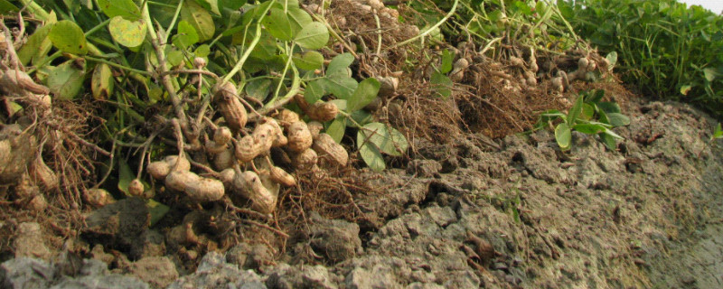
I'm curious how wide the green leaf at pixel (385, 138) is. Reply in plain English. My estimate is 0.8 inches.
how wide would u say the tan peanut shell at pixel (195, 186) is
Reply in plain English. I'd say 0.6 inches.
Whats the length of the tan peanut shell at pixel (195, 186)
Reply in plain English. I'd say 1.4 inches.
How much distance separates the camera from the tan peanut shell at pixel (195, 186)? Reply in plain English. It's 20.1 inches away.
Checking: how far is the green leaf at pixel (385, 138) from my camera right now? Reply in plain English. Roughly 25.5 inches from the viewpoint.
